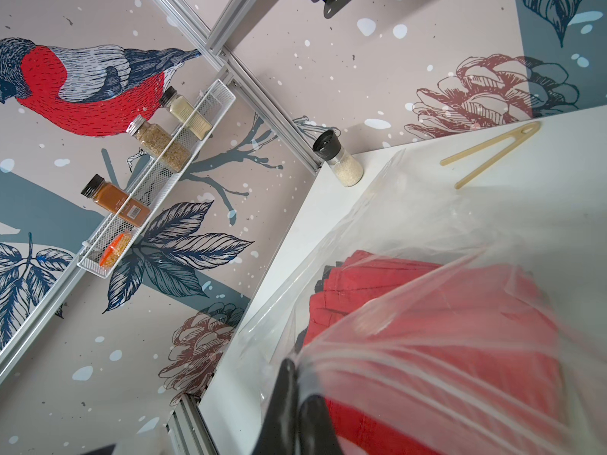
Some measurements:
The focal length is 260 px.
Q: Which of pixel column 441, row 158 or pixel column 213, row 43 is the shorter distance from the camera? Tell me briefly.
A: The nearer one is pixel column 441, row 158.
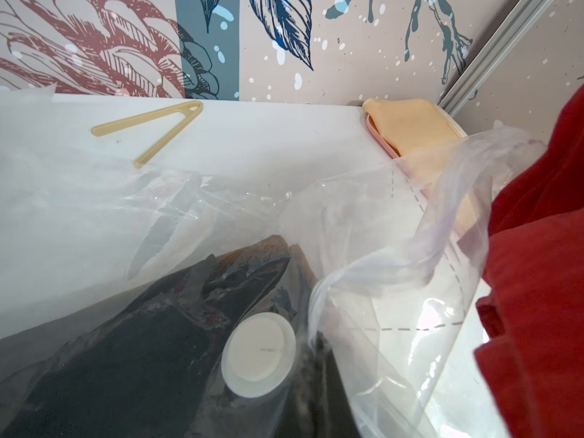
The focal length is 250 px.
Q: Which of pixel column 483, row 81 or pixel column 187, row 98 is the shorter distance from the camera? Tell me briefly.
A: The nearer one is pixel column 187, row 98.
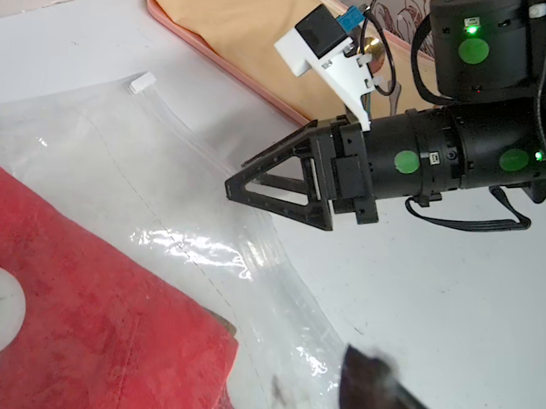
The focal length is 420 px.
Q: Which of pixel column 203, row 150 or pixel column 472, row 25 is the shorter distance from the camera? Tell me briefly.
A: The nearer one is pixel column 472, row 25.
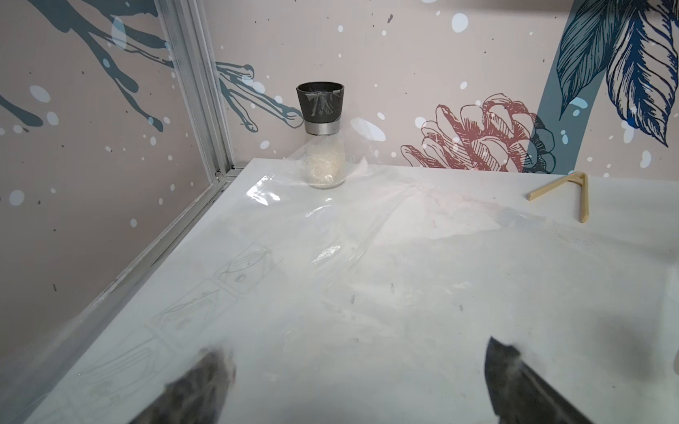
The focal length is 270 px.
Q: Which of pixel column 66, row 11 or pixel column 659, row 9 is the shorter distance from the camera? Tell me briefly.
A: The nearer one is pixel column 66, row 11.
